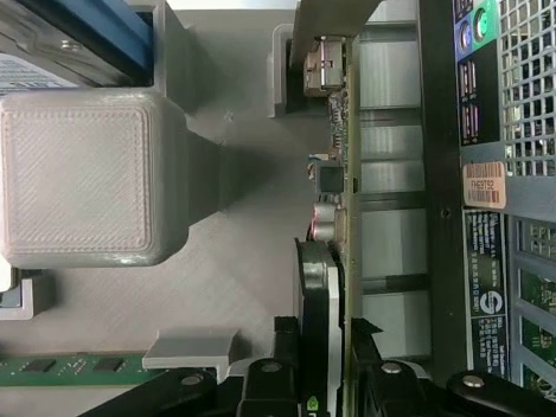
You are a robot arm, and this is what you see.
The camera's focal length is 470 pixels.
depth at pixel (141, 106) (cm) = 8
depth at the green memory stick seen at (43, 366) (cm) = 21
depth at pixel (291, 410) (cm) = 9
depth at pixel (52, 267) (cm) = 8
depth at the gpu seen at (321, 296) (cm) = 14
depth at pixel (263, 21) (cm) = 21
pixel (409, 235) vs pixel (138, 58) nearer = pixel (138, 58)
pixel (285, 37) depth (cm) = 17
